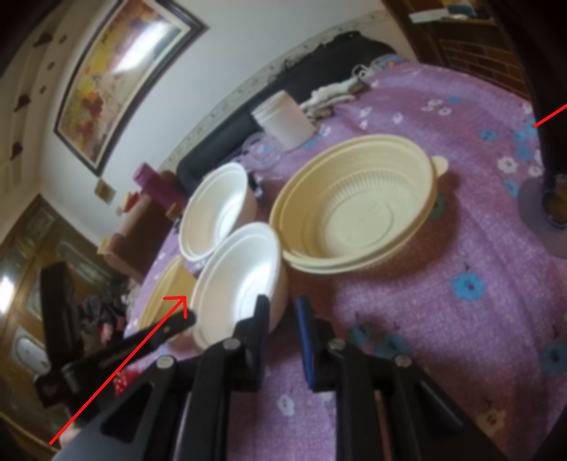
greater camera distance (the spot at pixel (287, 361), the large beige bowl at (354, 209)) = large beige bowl at (354, 209)
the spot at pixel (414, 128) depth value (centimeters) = 20
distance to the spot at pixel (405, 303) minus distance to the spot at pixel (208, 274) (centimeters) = -10
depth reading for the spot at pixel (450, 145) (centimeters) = 15
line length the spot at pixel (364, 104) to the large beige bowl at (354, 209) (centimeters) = 26
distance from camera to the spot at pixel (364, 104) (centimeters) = 31
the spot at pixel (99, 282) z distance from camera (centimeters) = 238
